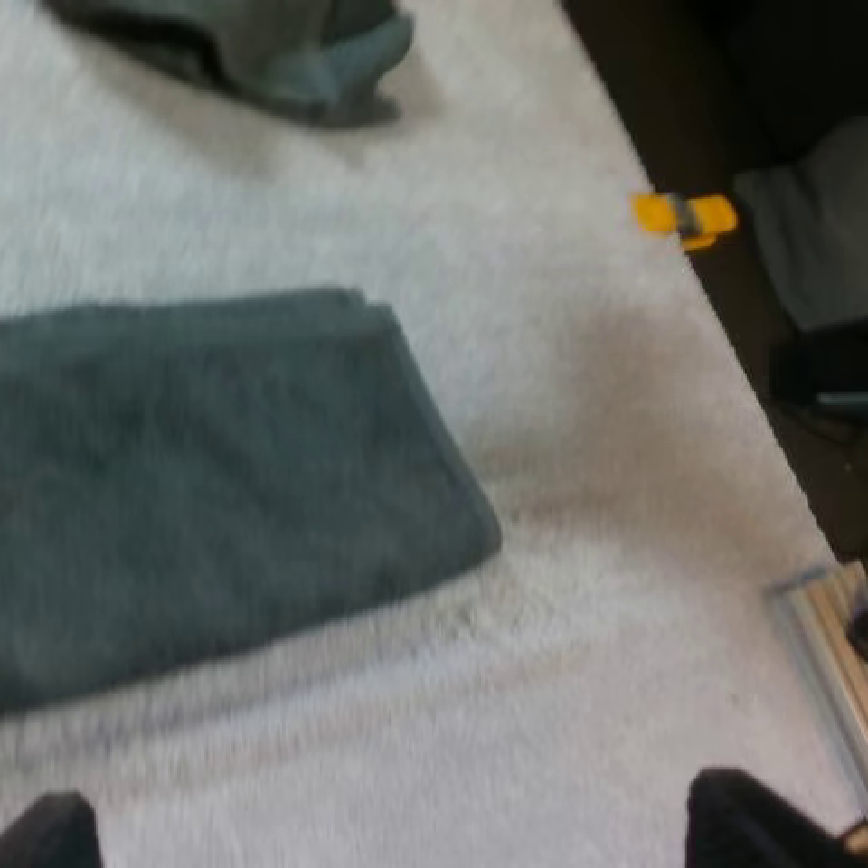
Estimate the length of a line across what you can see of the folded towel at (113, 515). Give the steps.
Real span ~ 11.3 cm
Edges: (82, 308), (138, 680)
Span in pixels = sqrt((138 - 82)**2 + (680 - 308)**2) = 376 px
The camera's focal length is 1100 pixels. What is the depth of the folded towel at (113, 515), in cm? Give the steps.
Distance = focal length * real span / span in pixels = 1100 * 11.3 / 376 = 33.1 cm
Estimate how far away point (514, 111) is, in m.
0.528
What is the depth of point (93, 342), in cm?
33.4
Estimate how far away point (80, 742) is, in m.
0.292
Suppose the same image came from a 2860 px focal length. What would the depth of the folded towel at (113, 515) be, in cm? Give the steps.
Distance = focal length * real span / span in pixels = 2860 * 11.3 / 376 = 86.0 cm
